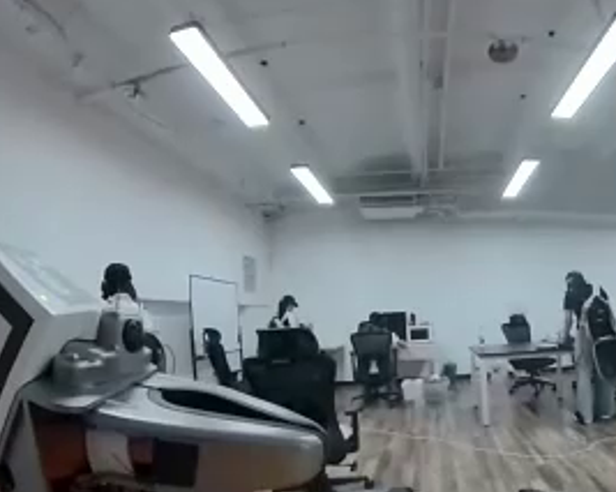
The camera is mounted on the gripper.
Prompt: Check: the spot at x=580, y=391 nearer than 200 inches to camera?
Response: yes

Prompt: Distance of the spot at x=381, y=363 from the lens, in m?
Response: 4.231 meters

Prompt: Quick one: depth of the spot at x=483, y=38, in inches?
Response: 83.1 inches

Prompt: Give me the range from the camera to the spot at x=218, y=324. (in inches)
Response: 173.8 inches

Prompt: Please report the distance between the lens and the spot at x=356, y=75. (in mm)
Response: 3365 millimeters

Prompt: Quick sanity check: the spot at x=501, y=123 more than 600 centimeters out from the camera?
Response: no

